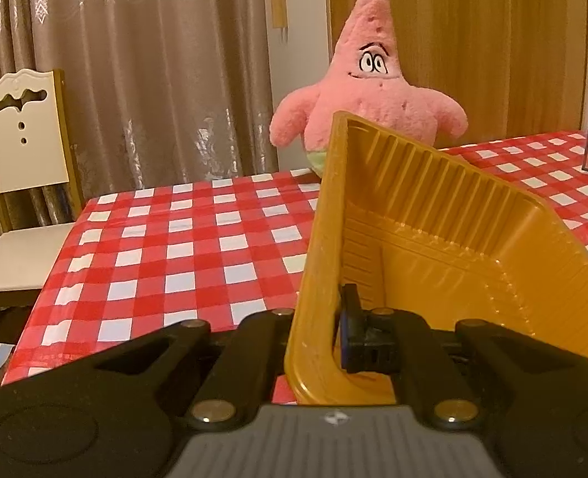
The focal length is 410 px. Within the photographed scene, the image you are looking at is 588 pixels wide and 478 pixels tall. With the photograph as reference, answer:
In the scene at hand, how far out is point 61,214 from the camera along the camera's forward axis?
4.340ft

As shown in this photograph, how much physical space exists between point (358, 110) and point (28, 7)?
4.203 ft

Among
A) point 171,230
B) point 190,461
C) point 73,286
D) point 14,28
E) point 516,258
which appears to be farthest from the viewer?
point 14,28

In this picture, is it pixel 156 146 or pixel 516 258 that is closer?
pixel 516 258

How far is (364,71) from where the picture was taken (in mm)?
451

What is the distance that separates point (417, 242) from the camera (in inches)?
12.22

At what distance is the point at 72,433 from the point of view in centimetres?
5.4

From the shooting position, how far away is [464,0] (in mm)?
500

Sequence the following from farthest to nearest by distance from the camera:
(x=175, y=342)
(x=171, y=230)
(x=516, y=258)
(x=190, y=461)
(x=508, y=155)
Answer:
(x=508, y=155)
(x=171, y=230)
(x=516, y=258)
(x=175, y=342)
(x=190, y=461)

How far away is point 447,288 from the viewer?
26.9 centimetres

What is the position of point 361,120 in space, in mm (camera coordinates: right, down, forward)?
(51, -89, 300)

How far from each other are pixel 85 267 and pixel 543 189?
0.542m

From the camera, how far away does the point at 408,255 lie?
0.292m

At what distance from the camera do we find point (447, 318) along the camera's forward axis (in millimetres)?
242

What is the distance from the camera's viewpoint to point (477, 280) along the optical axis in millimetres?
287

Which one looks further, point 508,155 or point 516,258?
point 508,155

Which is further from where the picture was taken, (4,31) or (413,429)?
(4,31)

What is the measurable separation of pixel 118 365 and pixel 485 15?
65.8cm

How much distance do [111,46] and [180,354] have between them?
1.372 metres

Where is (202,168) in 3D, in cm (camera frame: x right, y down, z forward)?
(-32.2, -23.9, 140.1)

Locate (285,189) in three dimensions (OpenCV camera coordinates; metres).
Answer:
(-0.011, -0.063, 0.522)

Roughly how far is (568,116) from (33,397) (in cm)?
83.9

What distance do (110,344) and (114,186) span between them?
1230mm
